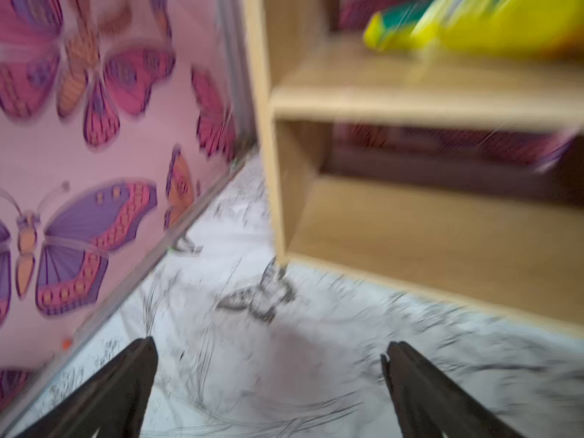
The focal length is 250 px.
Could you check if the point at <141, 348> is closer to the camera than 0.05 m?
No.
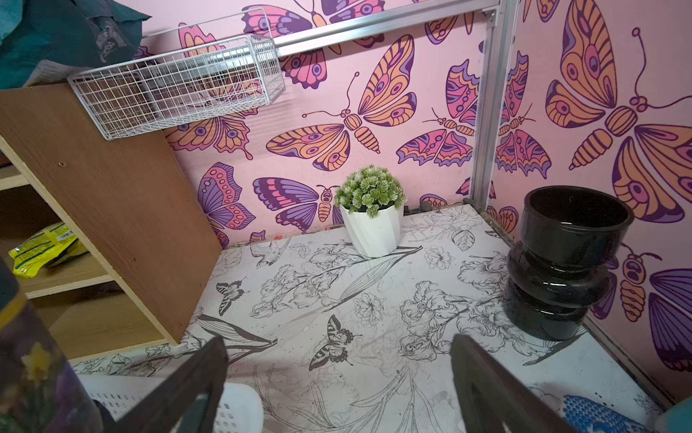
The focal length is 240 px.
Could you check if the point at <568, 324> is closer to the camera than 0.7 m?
Yes.
